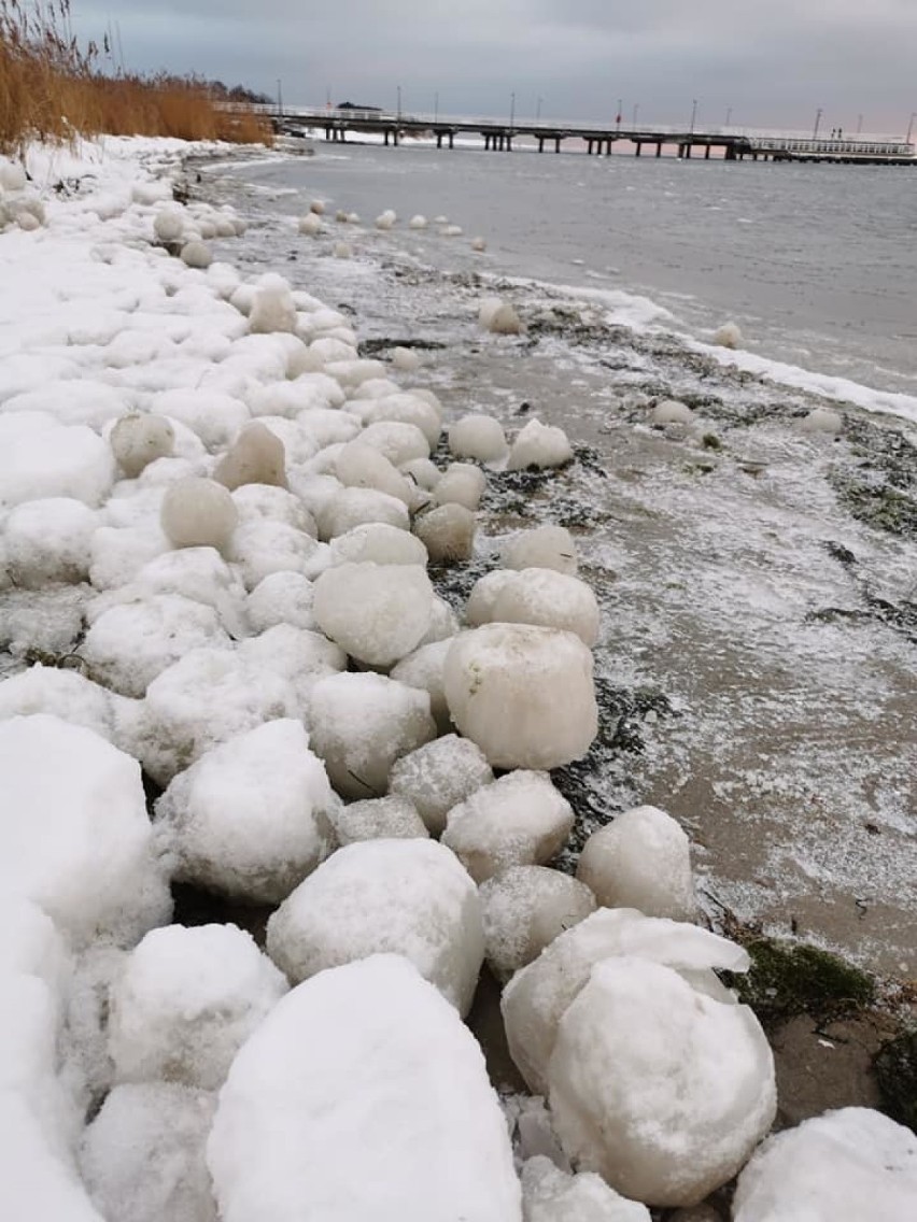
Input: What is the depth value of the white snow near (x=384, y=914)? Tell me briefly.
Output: 5.1 ft.
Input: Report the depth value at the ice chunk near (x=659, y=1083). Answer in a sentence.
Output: The ice chunk near (x=659, y=1083) sits about 4.6 ft away.
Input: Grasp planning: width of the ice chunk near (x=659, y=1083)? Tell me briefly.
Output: Close to 0.8 ft.
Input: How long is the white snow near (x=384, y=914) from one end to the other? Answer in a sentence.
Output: I make the white snow near (x=384, y=914) about 0.8 ft.
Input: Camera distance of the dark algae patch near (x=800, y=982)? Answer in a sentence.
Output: I'd estimate 5.8 ft.
